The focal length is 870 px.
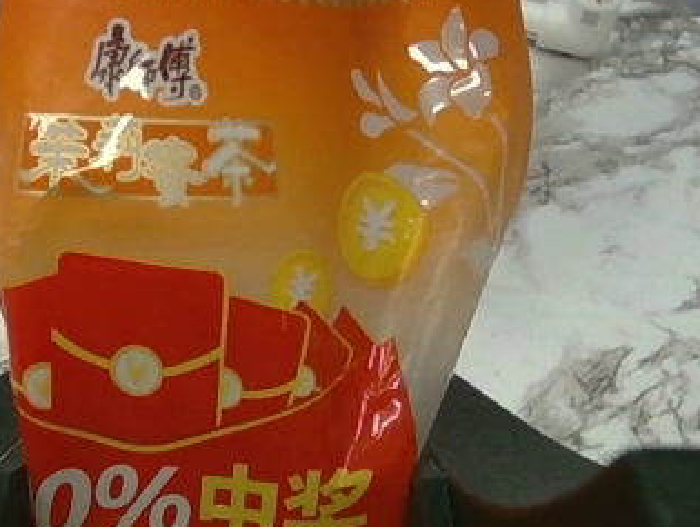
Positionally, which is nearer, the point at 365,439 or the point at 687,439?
the point at 365,439

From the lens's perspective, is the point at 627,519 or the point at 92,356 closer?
the point at 627,519

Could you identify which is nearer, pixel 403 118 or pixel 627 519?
pixel 627 519

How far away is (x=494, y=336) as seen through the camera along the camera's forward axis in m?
0.467

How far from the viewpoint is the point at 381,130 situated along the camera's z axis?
0.266ft

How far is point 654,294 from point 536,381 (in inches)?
3.74

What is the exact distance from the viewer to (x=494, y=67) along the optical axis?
8.8cm

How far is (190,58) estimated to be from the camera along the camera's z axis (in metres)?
0.071

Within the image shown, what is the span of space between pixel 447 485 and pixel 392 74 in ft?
0.123

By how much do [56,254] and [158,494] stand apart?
2.3 cm

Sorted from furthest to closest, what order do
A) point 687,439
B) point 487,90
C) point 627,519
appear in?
point 687,439, point 487,90, point 627,519

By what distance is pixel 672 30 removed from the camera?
0.663 meters

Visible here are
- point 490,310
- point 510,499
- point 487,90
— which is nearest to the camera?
point 510,499

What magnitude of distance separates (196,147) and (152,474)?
2.8 centimetres

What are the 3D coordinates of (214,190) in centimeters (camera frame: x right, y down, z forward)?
(-1.1, -0.6, 7.1)

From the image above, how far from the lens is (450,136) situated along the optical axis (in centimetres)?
8.5

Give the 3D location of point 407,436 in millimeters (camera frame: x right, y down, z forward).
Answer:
(5, 15, 78)

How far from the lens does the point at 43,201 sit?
6.9cm

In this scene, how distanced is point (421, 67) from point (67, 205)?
0.036 metres

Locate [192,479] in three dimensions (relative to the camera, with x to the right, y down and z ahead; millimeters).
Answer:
(-14, 18, 75)

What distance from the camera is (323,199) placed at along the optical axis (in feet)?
0.248

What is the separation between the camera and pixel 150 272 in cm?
7.1

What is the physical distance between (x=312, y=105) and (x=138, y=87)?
0.050 feet
